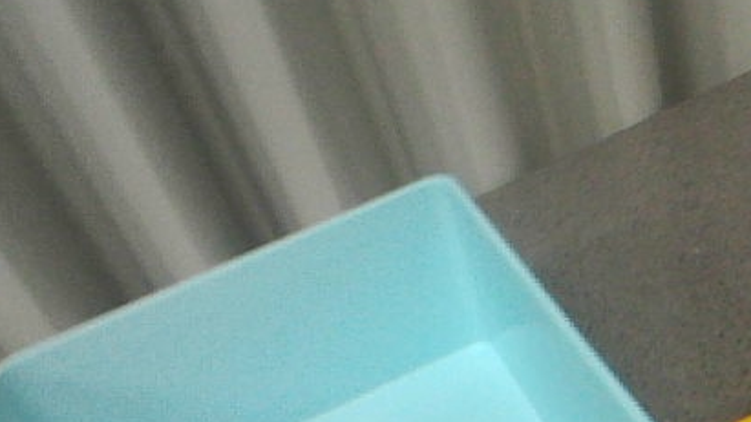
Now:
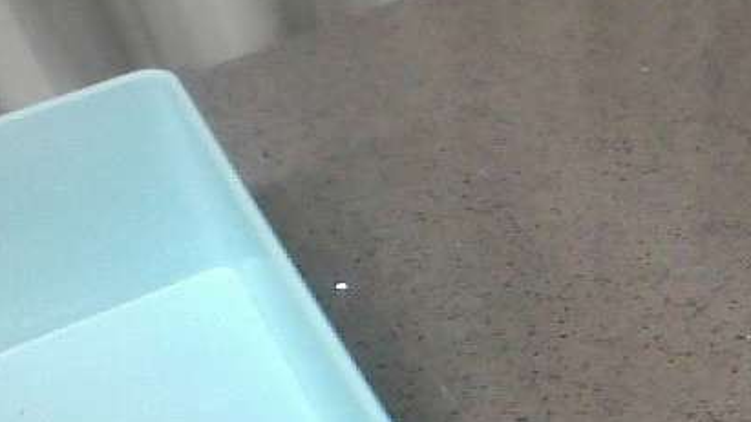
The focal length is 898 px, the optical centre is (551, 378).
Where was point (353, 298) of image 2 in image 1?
hidden
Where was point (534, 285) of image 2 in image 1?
[746, 334]
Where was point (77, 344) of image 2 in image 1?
[374, 404]
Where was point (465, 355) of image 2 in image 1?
[685, 393]
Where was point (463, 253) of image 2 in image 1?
[680, 314]
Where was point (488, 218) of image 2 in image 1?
[702, 285]
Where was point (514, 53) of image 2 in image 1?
[719, 157]
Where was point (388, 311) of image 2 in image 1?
[617, 364]
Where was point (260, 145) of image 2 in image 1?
hidden
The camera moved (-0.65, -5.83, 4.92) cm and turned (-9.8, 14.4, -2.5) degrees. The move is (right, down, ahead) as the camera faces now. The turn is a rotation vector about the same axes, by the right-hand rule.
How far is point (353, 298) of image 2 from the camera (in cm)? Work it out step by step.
Match in image 1: hidden, so can't triangulate
Depth ~ 41.6 cm
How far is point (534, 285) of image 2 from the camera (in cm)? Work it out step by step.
Match in image 1: (746, 334)
Lens distortion: small
Without the rotation = (746, 334) rotated by (9.8, -14.4, 2.5) degrees = (524, 183)
Parallax in y = 183 - 285 = -102 px
Pixels from centre = 183 - 378 = -195 px
Depth = (focal length * move down - pixels from centre * move ahead) / parallax = (898 * (-5.83) - (-195) * 4.92) / (-102) = (-5235.34 - (-959.4)) / (-102) = -4275.94 / (-102) = 41.9 cm
